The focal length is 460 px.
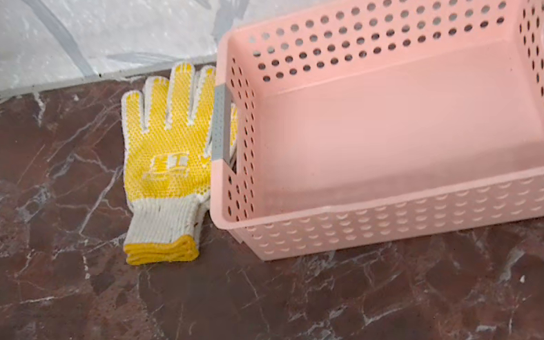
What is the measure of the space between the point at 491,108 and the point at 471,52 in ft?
0.23

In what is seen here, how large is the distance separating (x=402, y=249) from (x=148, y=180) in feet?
0.91

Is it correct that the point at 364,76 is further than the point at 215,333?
Yes

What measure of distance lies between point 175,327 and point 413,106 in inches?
12.02

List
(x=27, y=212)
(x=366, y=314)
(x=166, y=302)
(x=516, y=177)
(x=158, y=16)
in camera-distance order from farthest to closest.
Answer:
(x=158, y=16)
(x=27, y=212)
(x=166, y=302)
(x=366, y=314)
(x=516, y=177)

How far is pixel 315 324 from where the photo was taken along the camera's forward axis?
386 millimetres

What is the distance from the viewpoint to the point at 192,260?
18.05 inches

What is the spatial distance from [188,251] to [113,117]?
0.764 ft

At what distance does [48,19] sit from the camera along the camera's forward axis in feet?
2.08

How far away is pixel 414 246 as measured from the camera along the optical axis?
395mm

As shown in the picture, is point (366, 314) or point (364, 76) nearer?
point (366, 314)

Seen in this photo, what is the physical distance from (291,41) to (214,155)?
0.15m

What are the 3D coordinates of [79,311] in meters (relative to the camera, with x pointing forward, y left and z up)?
(0.471, 0.194, -0.136)

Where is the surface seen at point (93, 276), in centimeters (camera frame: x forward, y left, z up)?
(48.8, 18.4, -10.6)

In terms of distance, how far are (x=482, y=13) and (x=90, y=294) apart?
0.47 meters

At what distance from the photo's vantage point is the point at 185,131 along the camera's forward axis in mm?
535

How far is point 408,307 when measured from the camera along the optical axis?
1.210 feet

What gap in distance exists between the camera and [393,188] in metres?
0.43

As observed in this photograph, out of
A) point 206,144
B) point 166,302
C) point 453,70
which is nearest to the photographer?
point 166,302

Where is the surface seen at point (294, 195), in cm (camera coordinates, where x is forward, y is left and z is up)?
(45.8, -2.3, -2.6)

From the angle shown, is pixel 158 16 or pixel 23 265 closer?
pixel 23 265

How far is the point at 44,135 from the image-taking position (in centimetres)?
63.1

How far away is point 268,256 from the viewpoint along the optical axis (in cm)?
42.1
